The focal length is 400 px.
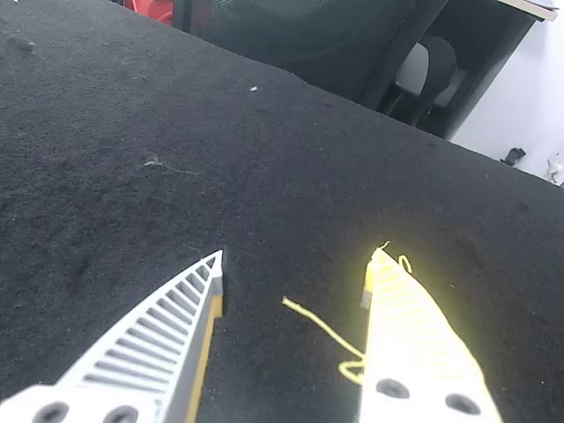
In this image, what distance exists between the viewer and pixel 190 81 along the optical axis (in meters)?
0.369

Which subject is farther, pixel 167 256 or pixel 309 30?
pixel 309 30

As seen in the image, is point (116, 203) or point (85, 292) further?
point (116, 203)

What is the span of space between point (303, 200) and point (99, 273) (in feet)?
0.489

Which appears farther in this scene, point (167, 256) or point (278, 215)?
point (278, 215)

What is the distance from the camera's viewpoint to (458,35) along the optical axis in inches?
62.75

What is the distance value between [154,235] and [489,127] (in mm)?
1959

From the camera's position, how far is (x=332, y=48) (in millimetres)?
672

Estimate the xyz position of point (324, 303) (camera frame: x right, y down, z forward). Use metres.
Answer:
(0.033, 0.058, 0.243)

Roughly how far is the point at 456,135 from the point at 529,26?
539 millimetres

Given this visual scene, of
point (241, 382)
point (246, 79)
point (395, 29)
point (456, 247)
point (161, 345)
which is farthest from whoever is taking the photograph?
point (395, 29)

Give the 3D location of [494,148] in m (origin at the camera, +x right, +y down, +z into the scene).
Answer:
(1.042, -0.274, 1.878)

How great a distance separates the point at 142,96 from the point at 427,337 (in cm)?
30.6

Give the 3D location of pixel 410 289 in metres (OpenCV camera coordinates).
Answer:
(0.039, 0.023, 0.114)

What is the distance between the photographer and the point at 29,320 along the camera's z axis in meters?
0.191

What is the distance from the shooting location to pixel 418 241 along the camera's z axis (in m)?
0.303

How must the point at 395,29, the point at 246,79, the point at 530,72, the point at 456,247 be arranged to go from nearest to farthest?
the point at 456,247
the point at 246,79
the point at 395,29
the point at 530,72

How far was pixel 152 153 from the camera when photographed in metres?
0.291

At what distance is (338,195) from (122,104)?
0.187m

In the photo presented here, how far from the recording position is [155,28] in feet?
1.375

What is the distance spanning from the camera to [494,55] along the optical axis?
1602mm

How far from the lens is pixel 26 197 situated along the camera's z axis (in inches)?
9.41

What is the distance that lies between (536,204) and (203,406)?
358 millimetres
